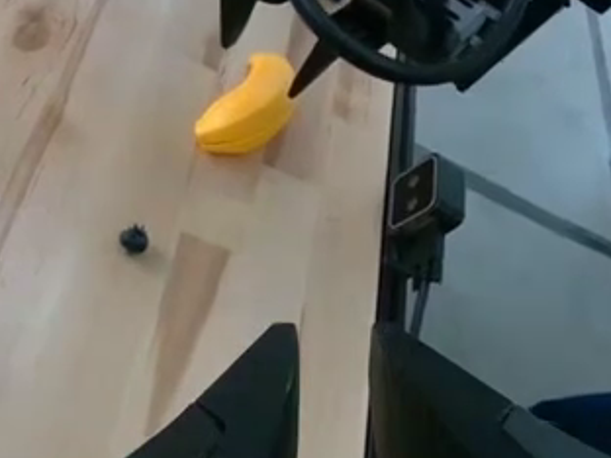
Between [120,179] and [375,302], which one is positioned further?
[375,302]

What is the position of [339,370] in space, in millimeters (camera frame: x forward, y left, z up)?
(375, -20, -84)

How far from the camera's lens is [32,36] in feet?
1.22

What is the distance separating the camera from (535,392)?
5.769ft

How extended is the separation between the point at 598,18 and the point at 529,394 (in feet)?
6.94

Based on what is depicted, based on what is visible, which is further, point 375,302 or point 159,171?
point 375,302

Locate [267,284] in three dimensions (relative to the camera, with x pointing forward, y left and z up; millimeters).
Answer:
(376, 23, -33)

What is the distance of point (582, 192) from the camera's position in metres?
2.32

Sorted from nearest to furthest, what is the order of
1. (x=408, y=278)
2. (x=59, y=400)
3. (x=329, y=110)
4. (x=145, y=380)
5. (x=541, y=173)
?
1. (x=59, y=400)
2. (x=145, y=380)
3. (x=408, y=278)
4. (x=329, y=110)
5. (x=541, y=173)

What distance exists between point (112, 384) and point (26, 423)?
0.04 metres

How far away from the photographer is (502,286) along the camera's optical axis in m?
1.88

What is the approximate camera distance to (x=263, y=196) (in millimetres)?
404

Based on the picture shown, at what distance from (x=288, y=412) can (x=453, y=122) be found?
7.014 feet

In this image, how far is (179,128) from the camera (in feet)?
1.29

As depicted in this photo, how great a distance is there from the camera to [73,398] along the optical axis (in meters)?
0.29

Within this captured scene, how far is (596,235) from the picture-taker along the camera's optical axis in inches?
88.39

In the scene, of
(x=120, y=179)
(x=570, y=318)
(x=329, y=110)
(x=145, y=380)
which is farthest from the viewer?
(x=570, y=318)

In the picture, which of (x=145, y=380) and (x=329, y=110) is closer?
(x=145, y=380)

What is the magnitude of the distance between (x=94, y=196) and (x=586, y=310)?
198.4cm

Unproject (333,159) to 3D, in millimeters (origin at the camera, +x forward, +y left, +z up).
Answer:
(451, -20, 49)

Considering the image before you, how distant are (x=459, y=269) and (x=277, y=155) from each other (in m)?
1.48

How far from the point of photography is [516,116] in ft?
7.66

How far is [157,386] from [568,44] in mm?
2912
